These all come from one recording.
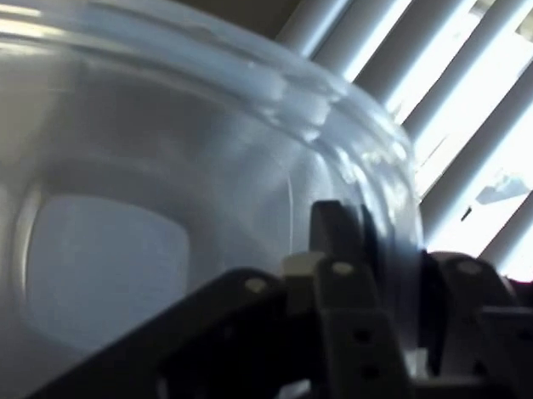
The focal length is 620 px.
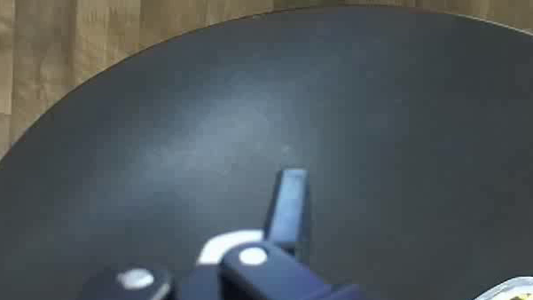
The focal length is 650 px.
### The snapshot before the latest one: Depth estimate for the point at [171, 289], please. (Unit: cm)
21.9 centimeters from the camera.

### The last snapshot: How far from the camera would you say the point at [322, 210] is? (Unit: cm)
It's 66.9 centimeters away.

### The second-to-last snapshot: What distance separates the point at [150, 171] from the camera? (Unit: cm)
Around 20.8 centimeters.

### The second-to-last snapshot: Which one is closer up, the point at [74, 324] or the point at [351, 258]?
The point at [351, 258], it seems.

